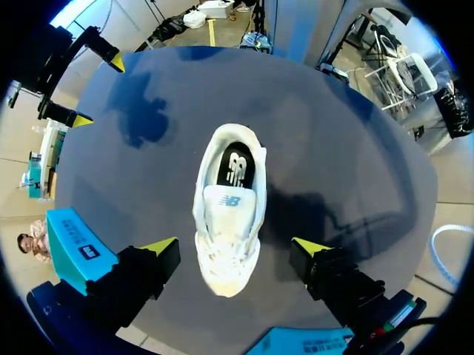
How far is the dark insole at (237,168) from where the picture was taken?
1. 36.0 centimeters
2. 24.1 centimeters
2
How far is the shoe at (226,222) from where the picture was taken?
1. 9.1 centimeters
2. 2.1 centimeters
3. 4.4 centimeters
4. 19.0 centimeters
4
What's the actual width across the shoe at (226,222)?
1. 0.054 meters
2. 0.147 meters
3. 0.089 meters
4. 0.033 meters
3
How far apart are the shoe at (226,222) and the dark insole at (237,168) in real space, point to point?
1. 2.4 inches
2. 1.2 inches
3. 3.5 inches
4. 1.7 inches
3
